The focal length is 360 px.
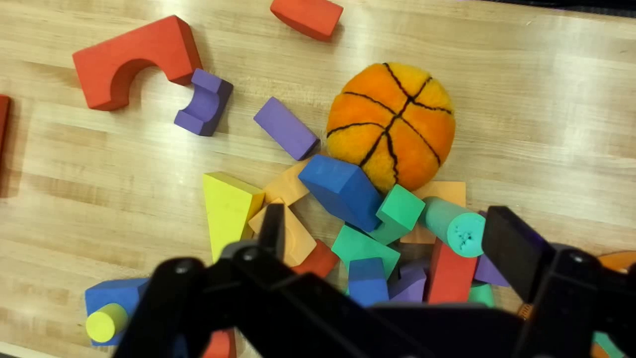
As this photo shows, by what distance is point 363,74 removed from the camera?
386mm

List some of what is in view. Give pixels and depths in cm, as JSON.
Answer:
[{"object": "ball", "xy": [392, 120], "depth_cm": 36.1}, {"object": "loose blocks", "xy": [285, 128], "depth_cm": 44.3}]

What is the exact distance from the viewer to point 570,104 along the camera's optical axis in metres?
0.428

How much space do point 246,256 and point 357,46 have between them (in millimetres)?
399

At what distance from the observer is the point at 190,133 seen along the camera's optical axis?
49.5cm

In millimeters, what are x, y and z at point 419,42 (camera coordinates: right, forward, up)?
(122, 445, 168)

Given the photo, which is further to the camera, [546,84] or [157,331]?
[546,84]

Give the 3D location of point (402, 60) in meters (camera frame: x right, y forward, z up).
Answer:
(0.103, 0.449, 0.146)

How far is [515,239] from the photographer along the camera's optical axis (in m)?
0.135

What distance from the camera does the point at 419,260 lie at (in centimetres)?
44.8

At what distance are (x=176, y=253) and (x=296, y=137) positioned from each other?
0.795ft

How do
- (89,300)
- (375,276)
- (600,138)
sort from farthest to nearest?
1. (89,300)
2. (600,138)
3. (375,276)

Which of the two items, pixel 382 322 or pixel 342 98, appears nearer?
pixel 382 322

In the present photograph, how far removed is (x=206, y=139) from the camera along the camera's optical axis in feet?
1.616

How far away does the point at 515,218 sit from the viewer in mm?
143

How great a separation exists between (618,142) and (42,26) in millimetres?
762

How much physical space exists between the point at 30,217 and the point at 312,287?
2.027 feet

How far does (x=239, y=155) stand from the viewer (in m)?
0.488
